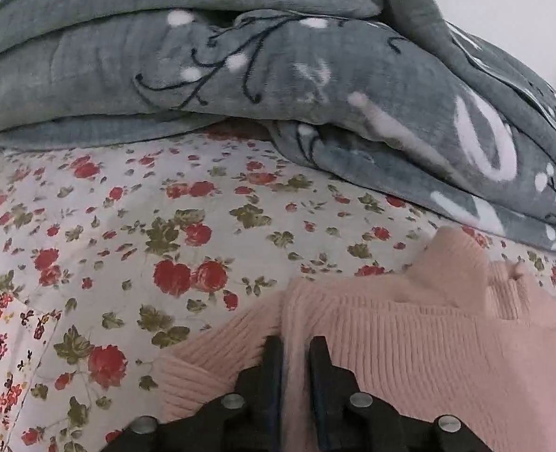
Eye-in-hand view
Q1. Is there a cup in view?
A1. No, there isn't one.

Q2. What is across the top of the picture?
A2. It's a bunched-up, soft-looking patterned fabric, perhaps a blanket.

Q3. Let me know the depth of point <286, 344>. Report lengths in inches.
A3. 4.4 inches

Q4. Which object lies further away from the lens, point <452, 169> or point <360, 348>?
A4. point <452, 169>

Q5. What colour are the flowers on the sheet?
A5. The flowers are red.

